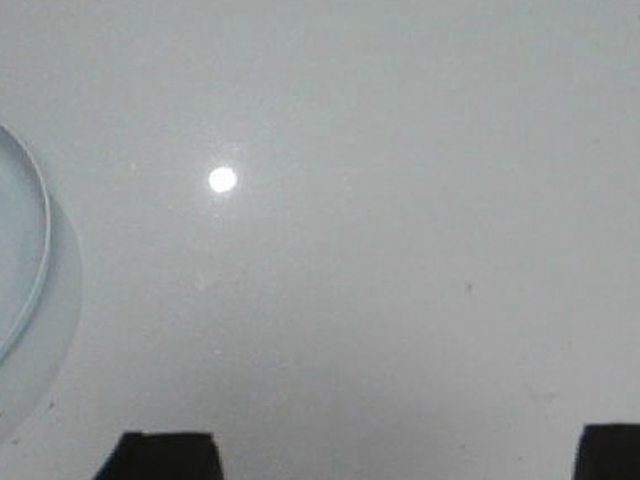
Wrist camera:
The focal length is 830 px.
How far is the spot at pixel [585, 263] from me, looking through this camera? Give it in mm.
390 mm.
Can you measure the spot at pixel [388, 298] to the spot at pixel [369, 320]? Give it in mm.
14 mm.
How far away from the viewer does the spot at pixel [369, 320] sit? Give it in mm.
390 mm.
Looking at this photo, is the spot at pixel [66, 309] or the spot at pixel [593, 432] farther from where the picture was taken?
The spot at pixel [66, 309].
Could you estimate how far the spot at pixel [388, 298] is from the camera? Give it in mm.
394 mm.
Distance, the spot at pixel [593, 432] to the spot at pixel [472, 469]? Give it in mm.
263 mm.
